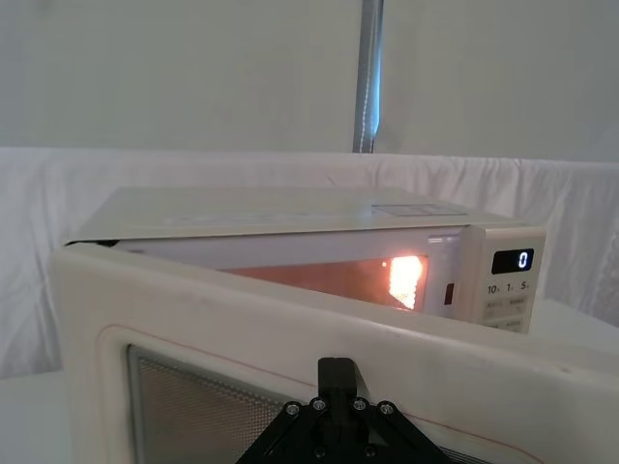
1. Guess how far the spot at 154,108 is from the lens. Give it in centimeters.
Approximately 80.3 centimeters
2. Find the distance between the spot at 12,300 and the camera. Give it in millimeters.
Approximately 548 millimeters
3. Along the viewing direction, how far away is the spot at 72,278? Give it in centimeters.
Approximately 21.7 centimeters
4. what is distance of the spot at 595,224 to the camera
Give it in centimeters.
Approximately 94.5 centimeters
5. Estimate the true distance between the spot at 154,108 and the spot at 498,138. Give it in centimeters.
Approximately 90.9 centimeters
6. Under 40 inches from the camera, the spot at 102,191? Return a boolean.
True
